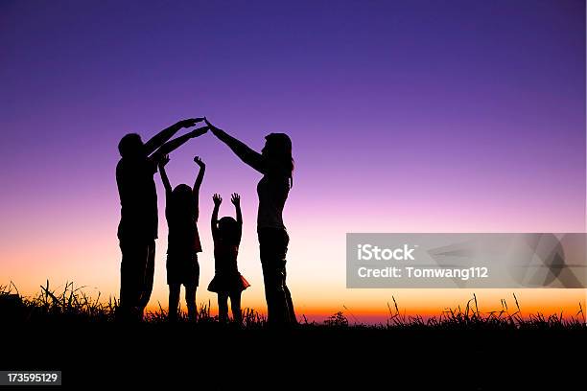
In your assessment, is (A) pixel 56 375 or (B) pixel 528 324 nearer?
(A) pixel 56 375

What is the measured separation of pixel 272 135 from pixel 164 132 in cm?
162

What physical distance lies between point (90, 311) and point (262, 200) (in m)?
3.32

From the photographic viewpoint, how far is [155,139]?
800 centimetres

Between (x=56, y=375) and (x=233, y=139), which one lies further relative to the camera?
(x=233, y=139)

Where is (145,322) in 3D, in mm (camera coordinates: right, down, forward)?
(-2141, 1836, 8312)

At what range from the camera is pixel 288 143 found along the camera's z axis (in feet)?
25.2

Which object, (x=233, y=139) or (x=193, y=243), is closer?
(x=233, y=139)

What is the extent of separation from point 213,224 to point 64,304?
9.38 feet

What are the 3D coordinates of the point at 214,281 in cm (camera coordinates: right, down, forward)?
(-147, 160, 1070)

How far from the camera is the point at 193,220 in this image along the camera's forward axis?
31.8ft

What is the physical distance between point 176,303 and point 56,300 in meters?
1.82

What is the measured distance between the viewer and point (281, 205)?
7.55m

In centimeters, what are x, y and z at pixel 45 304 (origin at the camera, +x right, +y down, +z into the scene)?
(-364, 160, 845)

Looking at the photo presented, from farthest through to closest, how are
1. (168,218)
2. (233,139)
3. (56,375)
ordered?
(168,218) → (233,139) → (56,375)

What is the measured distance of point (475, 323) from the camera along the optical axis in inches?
323

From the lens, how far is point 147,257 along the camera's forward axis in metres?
7.86

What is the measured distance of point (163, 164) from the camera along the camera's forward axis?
9.03 m

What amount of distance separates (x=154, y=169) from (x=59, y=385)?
3687 mm

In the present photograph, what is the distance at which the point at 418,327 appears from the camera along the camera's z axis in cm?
842

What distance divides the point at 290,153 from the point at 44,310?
4128 millimetres

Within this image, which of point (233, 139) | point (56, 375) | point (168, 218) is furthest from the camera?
point (168, 218)

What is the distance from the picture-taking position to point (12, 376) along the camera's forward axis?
5219 mm
